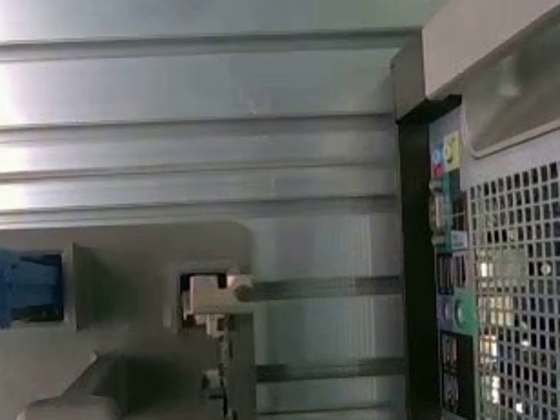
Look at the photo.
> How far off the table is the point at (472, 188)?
5.9cm
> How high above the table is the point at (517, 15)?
13.3cm
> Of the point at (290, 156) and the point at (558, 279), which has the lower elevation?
the point at (290, 156)
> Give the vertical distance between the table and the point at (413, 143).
1.7cm
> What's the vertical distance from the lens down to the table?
34.4cm
